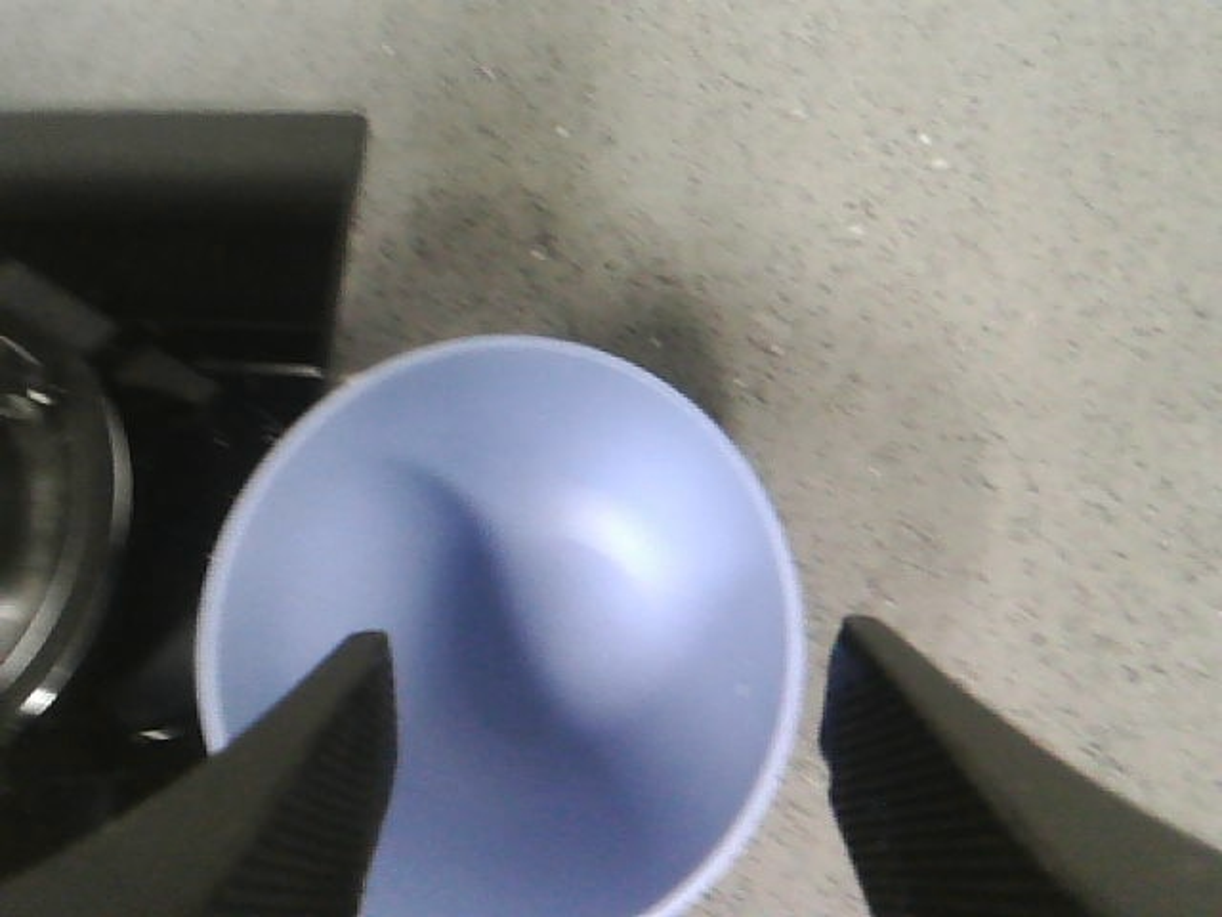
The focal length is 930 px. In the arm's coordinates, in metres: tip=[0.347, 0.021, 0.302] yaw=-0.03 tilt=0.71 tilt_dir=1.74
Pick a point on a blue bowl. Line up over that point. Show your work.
Blue bowl: at (558, 539)
Where the gripper would land: (716, 729)
Error right in the picture ≈ -0.046 m
Error up in the picture ≈ 0.058 m
Picture right, in the arm's axes = (cos(yaw), sin(yaw)) = (cos(-0.03), sin(-0.03)) = (1.000, -0.030)
Picture up, in the arm's axes = (-sin(yaw), cos(yaw)) = (0.030, 1.000)
Move = error right × picture right + error up × picture up = -0.046 × (1.000, -0.030) + 0.058 × (0.030, 1.000) = (-0.044, 0.059) m
New position = tip + move = (0.347, 0.021) + (-0.044, 0.059) = (0.303, 0.080) m
Length of the move = √((-0.044)² + 0.059²) = 0.074 m
Already lined up (within 0.02 m)? 0.074 ≥ 0.02, so no
